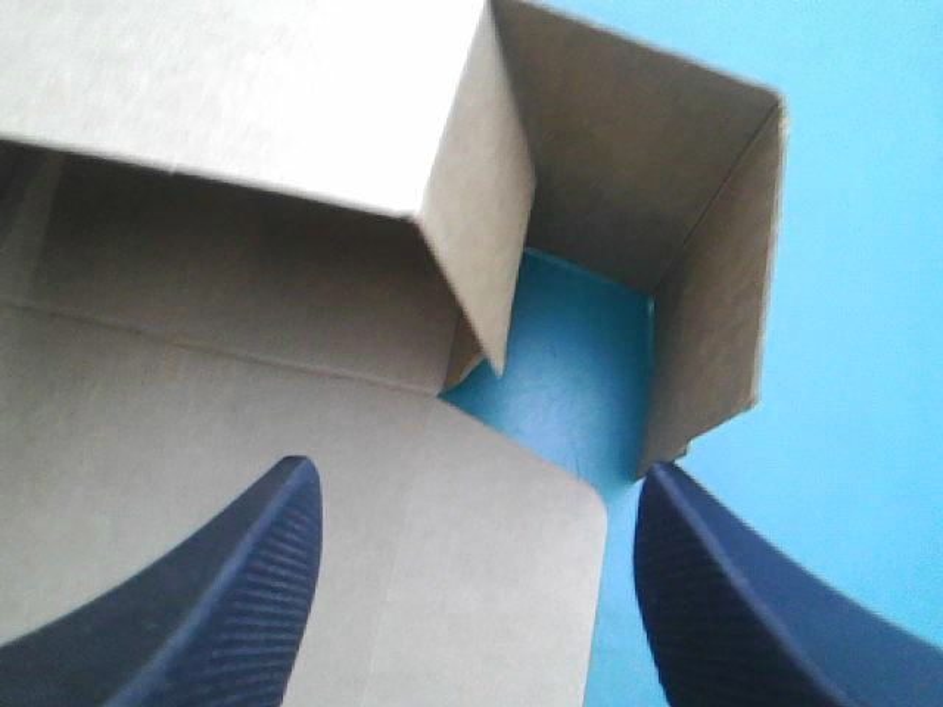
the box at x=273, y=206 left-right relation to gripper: left
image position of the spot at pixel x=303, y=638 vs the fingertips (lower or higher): lower
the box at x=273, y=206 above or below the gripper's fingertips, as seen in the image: above
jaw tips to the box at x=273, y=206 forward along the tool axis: 314 mm
